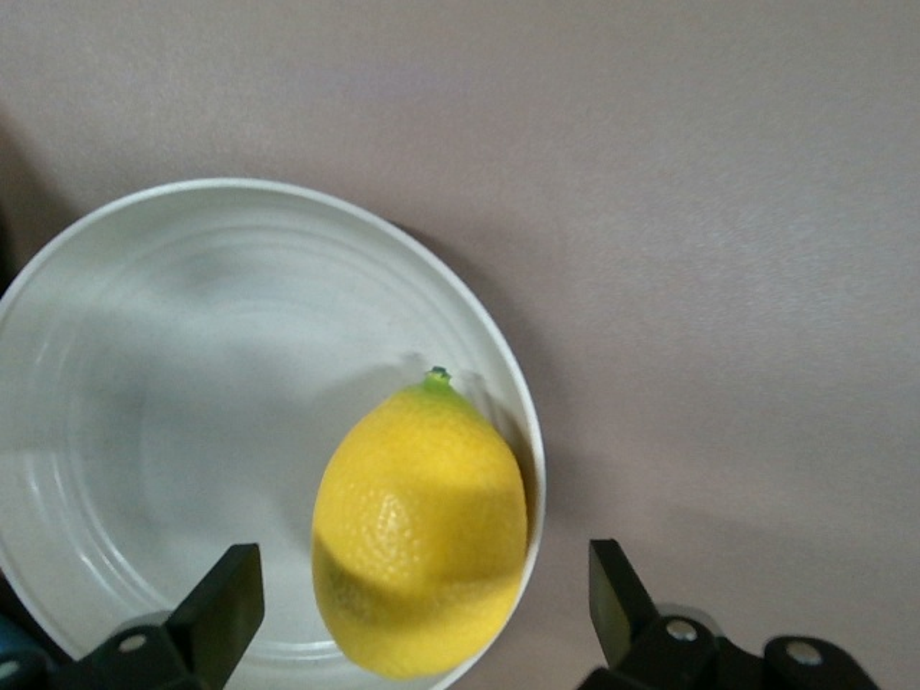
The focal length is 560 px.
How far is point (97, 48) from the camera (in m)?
0.19
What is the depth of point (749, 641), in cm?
21.2
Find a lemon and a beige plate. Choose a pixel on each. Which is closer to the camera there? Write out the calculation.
Lemon: at (421, 544), depth: about 14.5 cm
Beige plate: at (158, 288), depth: about 19.2 cm
Compare the depths: 14.5 < 19.2
Answer: lemon
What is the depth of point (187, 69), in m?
0.19
